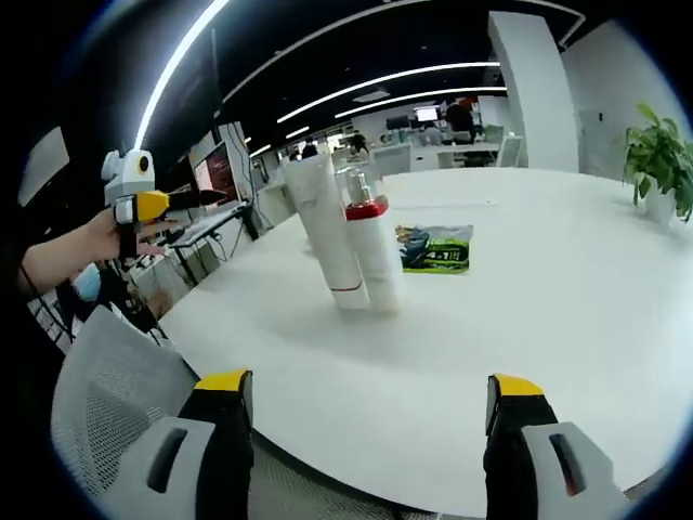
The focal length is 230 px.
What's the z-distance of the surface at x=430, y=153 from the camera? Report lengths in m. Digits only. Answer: 2.16
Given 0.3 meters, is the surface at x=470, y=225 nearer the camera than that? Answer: no
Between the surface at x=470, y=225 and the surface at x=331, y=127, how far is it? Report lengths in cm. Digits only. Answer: 608
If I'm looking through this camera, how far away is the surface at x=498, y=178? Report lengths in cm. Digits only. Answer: 70
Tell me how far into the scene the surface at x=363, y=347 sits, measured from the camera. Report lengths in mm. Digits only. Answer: 233
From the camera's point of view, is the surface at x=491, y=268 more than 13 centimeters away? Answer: yes
